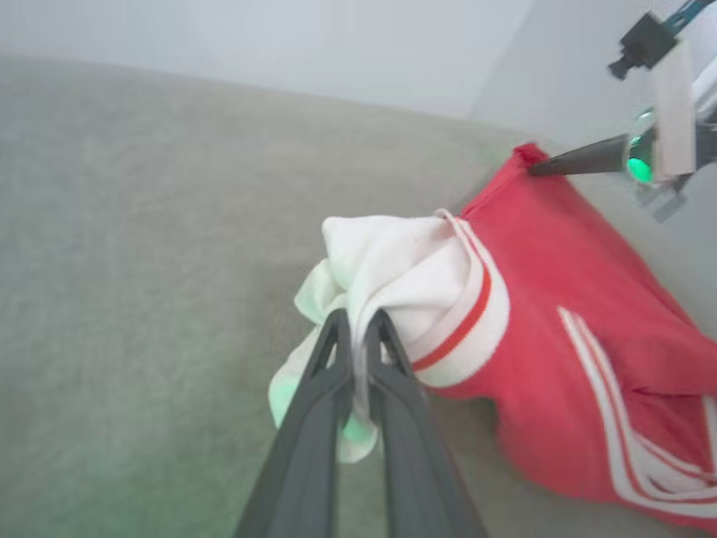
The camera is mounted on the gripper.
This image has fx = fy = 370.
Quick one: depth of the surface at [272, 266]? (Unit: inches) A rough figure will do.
7 inches
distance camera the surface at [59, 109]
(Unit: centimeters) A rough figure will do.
21 centimeters
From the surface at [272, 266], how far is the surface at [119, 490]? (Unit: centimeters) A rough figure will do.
11 centimeters
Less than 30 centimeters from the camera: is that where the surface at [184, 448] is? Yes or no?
Yes
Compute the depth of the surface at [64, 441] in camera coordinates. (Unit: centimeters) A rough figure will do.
11 centimeters
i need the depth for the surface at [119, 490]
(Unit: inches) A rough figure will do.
4 inches
